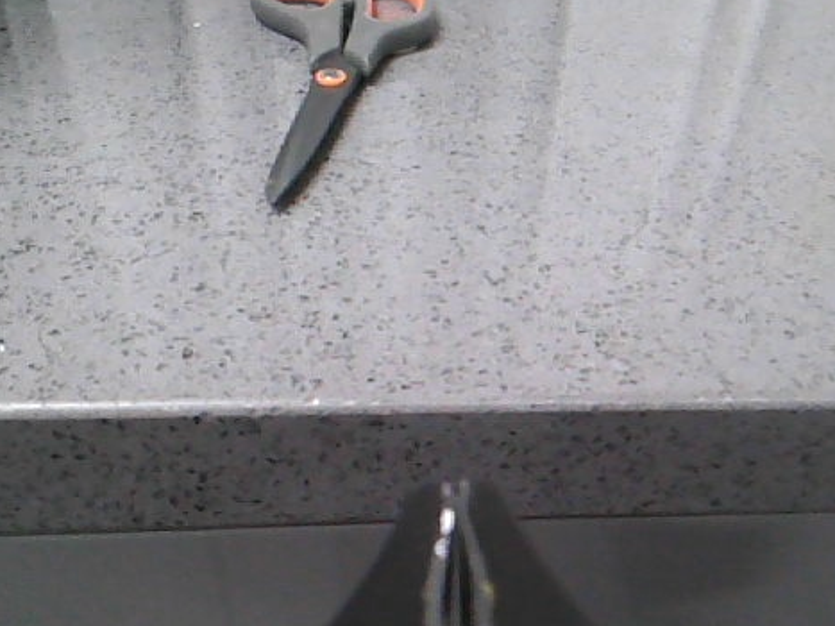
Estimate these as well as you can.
The TCP must translate sideways to align with the scissors, by 39 mm left.
Counting only the direction the gripper points, the scissors is ahead of the jaw tips by 255 mm.
Relative to where the jaws point in the wrist view, the scissors is 48 mm up.
